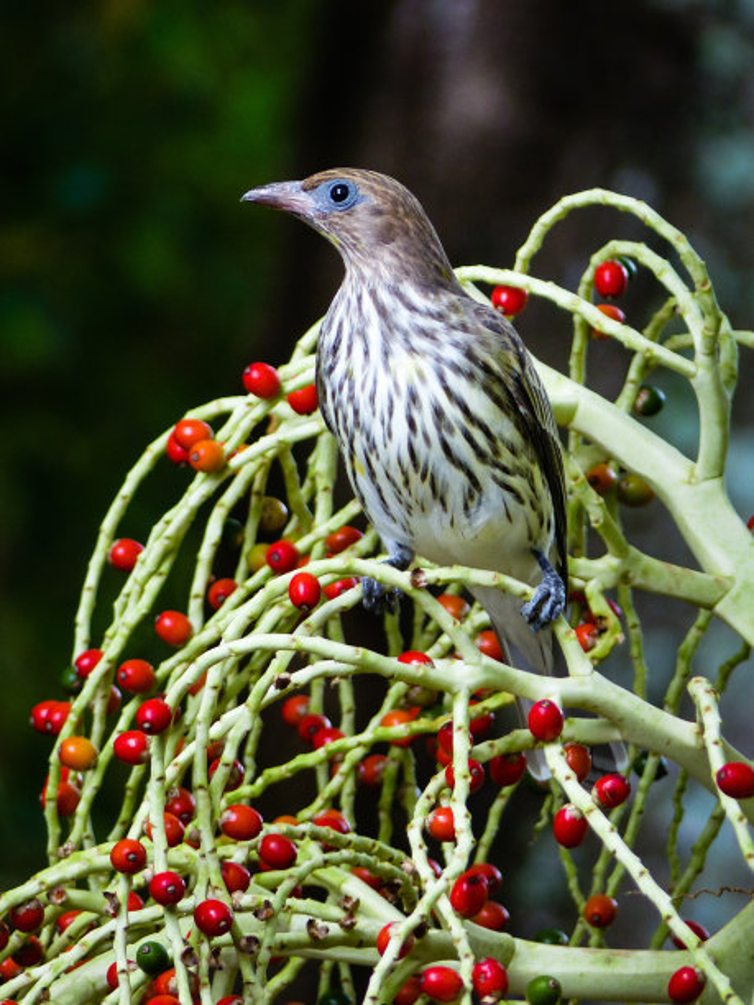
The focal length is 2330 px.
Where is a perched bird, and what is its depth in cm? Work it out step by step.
Position in the image: (436, 406)
Opposite edges: (332, 174), (539, 770)
Size in pixels = sqrt((539 - 332)^2 + (770 - 174)^2) = 631 px
True size: about 23.5 cm
Depth = focal length * true size / size in pixels = 2330 * 23.5 / 631 = 86.8 cm
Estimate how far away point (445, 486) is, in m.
0.868
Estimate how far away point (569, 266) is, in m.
1.255
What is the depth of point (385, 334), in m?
0.866
